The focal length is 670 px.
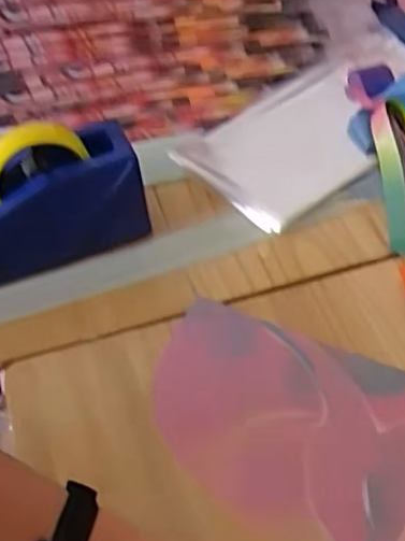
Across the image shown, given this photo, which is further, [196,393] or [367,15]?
[367,15]

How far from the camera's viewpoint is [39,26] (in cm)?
74.9

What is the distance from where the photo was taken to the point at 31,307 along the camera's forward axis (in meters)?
0.615

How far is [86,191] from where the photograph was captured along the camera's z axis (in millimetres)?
590

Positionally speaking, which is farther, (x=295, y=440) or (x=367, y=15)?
(x=367, y=15)

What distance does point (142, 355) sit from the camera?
574mm

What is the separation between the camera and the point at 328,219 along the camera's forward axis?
0.664 m

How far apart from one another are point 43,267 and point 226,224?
180mm

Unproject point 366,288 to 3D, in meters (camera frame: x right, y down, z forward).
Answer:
(0.148, 0.017, 0.615)

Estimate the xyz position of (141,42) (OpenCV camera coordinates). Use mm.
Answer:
(-70, -256, 775)

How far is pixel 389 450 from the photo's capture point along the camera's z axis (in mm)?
503

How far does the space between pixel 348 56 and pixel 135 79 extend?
0.252 meters

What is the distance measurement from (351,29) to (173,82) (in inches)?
9.20

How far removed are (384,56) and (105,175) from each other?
0.398 meters

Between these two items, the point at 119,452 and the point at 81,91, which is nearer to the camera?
the point at 119,452

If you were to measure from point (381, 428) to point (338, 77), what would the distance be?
1.428 ft

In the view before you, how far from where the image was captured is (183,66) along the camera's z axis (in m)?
0.777

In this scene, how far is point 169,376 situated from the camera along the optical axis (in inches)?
22.00

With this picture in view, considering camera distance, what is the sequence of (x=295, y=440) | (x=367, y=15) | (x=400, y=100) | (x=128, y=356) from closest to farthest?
(x=295, y=440) < (x=128, y=356) < (x=400, y=100) < (x=367, y=15)

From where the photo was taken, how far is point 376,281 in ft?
2.026

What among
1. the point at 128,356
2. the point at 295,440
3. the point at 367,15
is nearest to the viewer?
the point at 295,440

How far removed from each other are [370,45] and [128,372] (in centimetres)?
50.6

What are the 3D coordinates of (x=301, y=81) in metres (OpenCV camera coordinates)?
(0.111, -0.212, 0.780)
